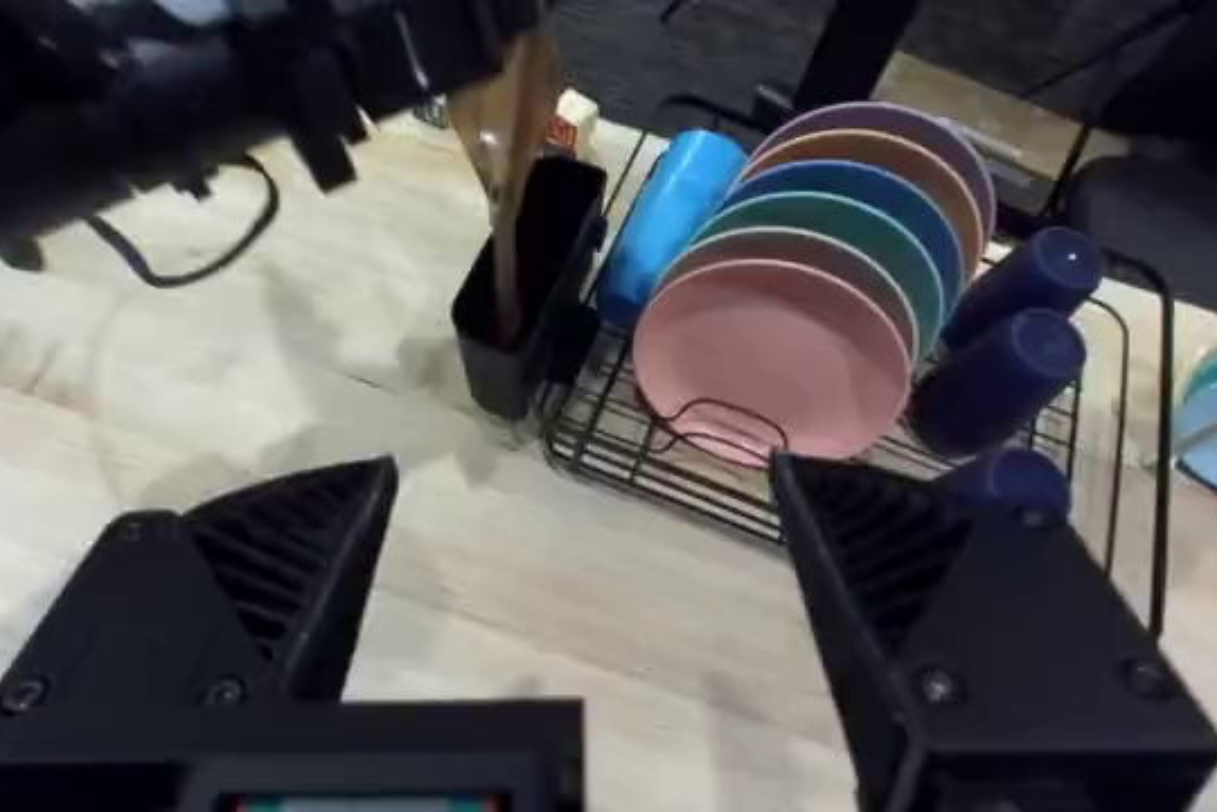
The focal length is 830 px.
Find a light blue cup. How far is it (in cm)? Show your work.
Position in the image: (704, 161)
Edge pixels: (602, 318), (719, 136)
Apparent size = sqrt((719 - 602)^2 + (318 - 136)^2) = 216 px
Actual size ≈ 16.2 cm
Distance from the camera = focal length * actual size / apparent size = 830 * 16.2 / 216 = 62.2 cm
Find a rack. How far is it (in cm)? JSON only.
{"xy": [609, 440], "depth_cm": 59.6}
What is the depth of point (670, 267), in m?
0.529
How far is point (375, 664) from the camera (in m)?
0.511
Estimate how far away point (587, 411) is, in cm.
60.6
